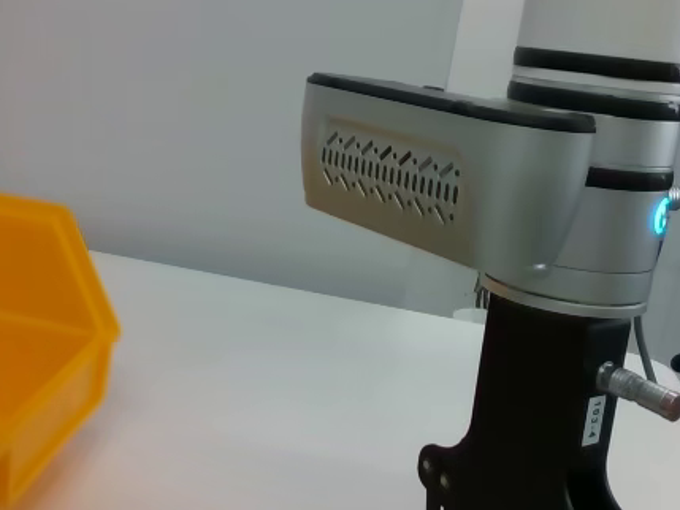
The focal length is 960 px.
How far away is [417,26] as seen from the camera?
776mm

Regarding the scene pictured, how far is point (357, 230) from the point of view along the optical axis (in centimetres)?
82.4

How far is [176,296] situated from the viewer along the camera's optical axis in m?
0.732

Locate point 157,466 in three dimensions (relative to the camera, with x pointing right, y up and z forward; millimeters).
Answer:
(-92, -107, 493)

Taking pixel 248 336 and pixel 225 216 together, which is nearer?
pixel 248 336

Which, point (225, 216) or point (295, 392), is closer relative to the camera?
point (295, 392)

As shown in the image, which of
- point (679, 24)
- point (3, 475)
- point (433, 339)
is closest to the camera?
point (679, 24)

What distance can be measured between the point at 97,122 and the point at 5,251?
13.88 inches

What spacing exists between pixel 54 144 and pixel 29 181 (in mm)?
40

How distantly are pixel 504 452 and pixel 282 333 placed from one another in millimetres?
385

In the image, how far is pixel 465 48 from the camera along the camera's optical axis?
2531mm

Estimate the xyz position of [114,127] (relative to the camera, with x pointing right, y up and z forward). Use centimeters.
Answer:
(-19.1, 10.8, 81.3)

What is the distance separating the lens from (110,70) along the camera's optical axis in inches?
31.52

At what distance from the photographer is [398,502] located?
498 mm

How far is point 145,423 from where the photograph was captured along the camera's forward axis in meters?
0.534

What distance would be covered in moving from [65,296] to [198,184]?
1.144 ft

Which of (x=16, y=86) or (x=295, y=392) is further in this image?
(x=16, y=86)

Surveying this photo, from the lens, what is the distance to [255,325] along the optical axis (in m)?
0.701

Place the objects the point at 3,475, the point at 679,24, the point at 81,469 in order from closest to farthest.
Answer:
the point at 679,24
the point at 3,475
the point at 81,469

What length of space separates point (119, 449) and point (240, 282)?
297 mm

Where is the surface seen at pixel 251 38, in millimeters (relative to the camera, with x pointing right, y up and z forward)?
(-73, 178, 786)

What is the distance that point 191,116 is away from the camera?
80.6cm

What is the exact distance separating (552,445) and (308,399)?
29.8 cm
